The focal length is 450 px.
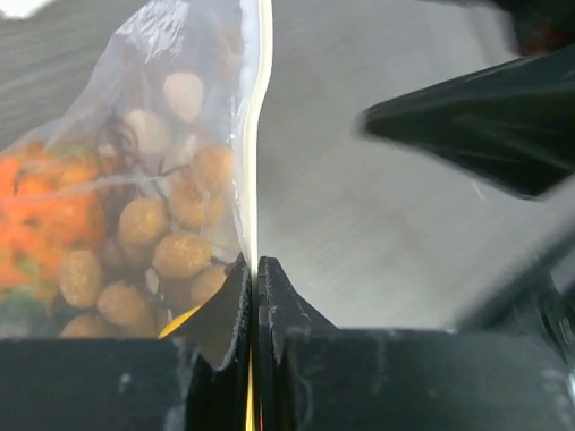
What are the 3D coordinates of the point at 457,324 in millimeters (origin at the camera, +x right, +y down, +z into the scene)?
(178, 115, 476)

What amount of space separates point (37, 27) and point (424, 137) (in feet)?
1.070

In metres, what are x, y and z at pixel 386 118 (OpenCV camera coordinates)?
(0.038, -0.038, 0.173)

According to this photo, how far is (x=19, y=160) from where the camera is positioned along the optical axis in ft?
1.075

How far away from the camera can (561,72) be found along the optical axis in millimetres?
143

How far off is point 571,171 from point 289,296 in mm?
130

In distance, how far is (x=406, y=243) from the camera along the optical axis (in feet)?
1.509

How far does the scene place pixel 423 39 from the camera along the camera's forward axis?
496 millimetres

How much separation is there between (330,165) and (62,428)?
0.414 meters

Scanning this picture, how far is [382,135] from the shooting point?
0.182m

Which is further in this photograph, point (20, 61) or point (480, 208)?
point (480, 208)

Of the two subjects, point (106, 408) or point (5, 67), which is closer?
point (106, 408)

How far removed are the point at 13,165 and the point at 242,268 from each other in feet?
0.926

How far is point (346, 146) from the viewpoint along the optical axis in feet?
1.456

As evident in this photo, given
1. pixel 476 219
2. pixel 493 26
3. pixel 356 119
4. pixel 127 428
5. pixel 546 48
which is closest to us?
pixel 127 428

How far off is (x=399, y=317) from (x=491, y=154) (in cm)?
29.8

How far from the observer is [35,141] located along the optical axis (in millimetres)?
335

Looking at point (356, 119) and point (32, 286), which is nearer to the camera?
point (32, 286)

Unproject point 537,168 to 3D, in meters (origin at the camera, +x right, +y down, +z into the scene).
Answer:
(0.097, -0.018, 0.176)

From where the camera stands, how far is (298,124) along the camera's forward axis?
0.425 meters

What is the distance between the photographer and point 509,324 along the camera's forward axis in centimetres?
50.5

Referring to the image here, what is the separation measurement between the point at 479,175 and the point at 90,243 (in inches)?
10.45

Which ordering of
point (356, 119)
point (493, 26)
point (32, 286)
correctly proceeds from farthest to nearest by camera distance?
point (493, 26) > point (356, 119) > point (32, 286)
